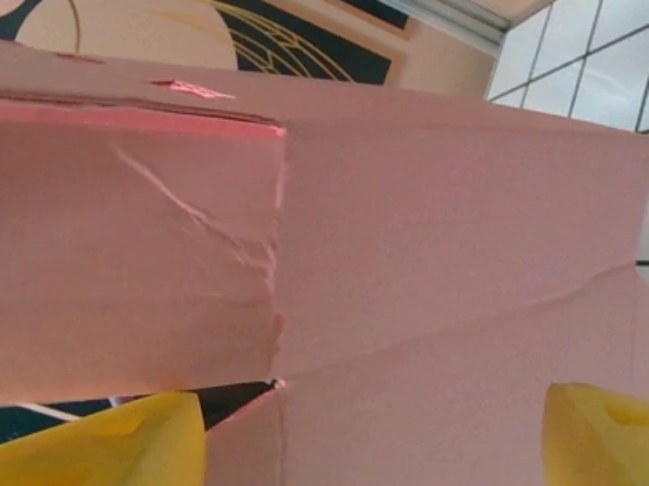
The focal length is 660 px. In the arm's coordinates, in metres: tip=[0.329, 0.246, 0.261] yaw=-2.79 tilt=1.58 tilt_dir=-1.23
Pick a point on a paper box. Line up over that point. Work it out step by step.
Paper box: at (133, 228)
Spot straight below the gripper: (371, 422)
Offset right in the image: about 0.008 m, ignoring height (the point only appears left of the landing spot because of the viewpoint)
Offset up in the image: about 0.010 m
Image right, in the arm's axes = (cos(yaw), sin(yaw)) = (cos(-2.79), sin(-2.79)) = (-0.939, -0.344)
Image up, in the arm's axes = (-sin(yaw), cos(yaw)) = (0.344, -0.939)
Move = offset right * image right + offset up * image up = 0.008 * (-0.939, -0.344) + 0.010 * (0.344, -0.939) = (-0.004, -0.012) m
New position = tip + move = (0.329, 0.246) + (-0.004, -0.012) = (0.325, 0.234) m
Distance to move = sqrt((-0.004)^2 + (-0.012)^2) = 0.013 m
Lined up to begin with (within 0.02 m)? 0.013 < 0.02, so yes
